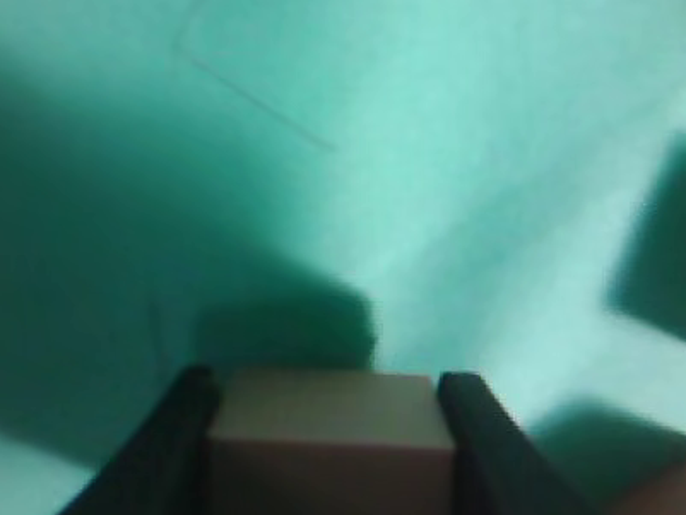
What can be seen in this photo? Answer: A brownish block, two dark gripper jaws, and a green surface with shadows and a thin dark line are in view.
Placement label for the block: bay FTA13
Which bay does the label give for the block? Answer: Bay FTA13
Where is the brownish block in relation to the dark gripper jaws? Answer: Between the two jaws
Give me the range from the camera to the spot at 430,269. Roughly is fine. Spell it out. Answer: thirteen centimetres
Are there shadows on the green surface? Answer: Yes, dark shadows fall across the green surface.
